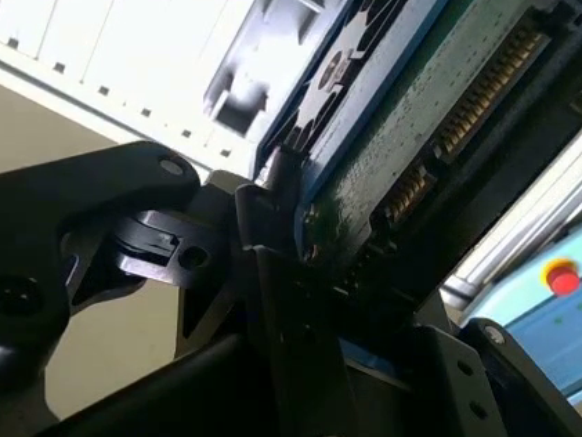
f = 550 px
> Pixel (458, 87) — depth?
Looks like 95 mm.
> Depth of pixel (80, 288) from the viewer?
Estimated at 96 mm.
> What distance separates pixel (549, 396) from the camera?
That's 107 mm.
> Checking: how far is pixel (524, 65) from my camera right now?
It's 87 mm away.
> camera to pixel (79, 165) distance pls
Maybe 98 mm.
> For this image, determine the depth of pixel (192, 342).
Its depth is about 102 mm.
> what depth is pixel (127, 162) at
Roughly 106 mm from the viewpoint.
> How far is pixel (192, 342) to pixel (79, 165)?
Around 38 mm.
